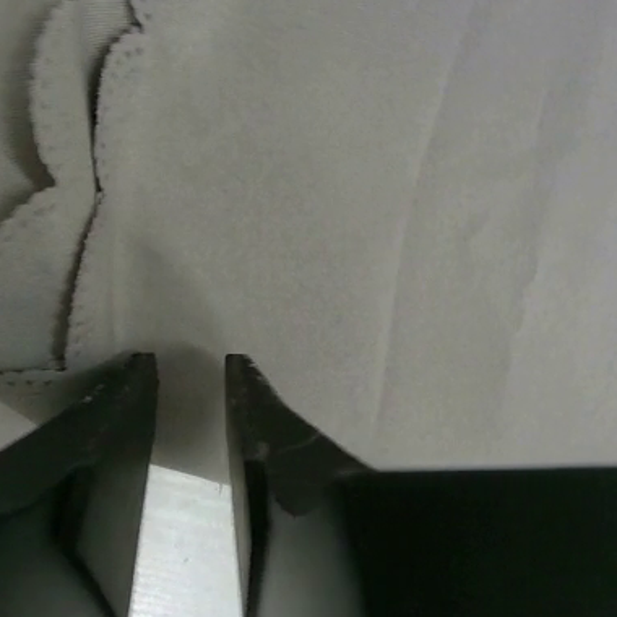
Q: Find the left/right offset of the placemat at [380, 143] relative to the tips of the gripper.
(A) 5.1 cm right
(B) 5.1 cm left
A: A
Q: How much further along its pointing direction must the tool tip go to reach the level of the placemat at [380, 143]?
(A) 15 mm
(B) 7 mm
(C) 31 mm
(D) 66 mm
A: D
